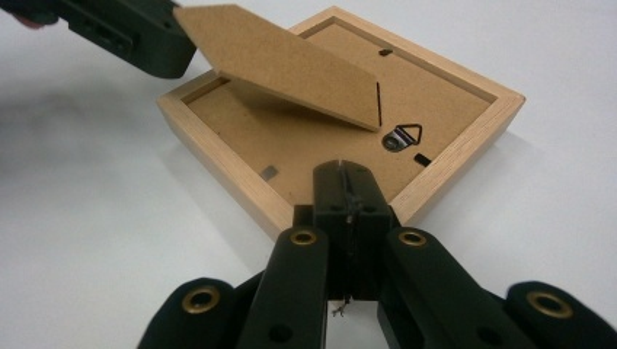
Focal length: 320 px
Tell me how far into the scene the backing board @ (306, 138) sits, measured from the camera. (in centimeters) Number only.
13.2
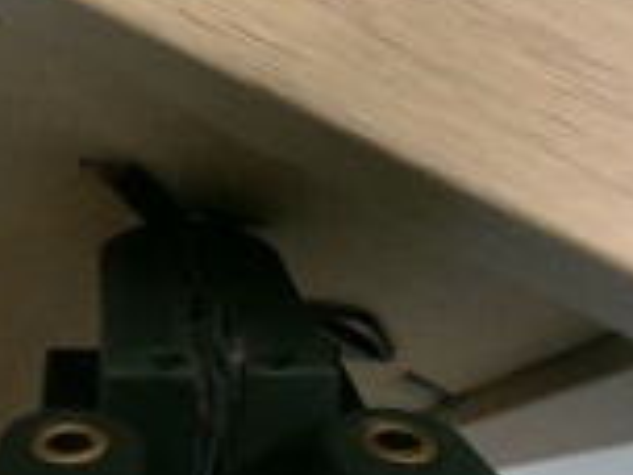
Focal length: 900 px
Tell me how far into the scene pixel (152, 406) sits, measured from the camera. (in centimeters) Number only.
6.9
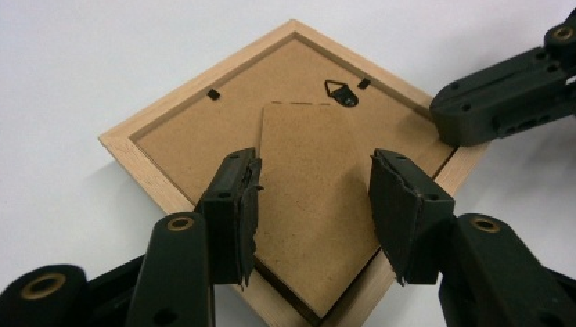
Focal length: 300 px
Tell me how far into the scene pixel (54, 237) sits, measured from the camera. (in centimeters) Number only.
12.7
